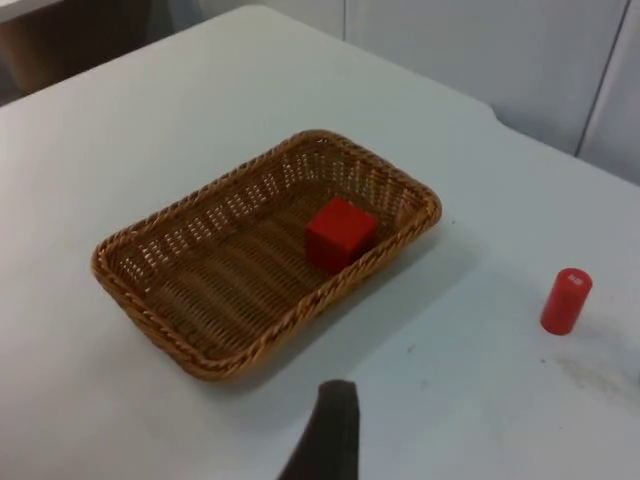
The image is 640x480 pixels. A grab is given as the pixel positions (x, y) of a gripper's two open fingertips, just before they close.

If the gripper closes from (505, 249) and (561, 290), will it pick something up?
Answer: No

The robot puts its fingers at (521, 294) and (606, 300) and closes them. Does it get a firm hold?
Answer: Yes

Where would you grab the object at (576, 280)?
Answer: [[536, 291], [594, 313]]

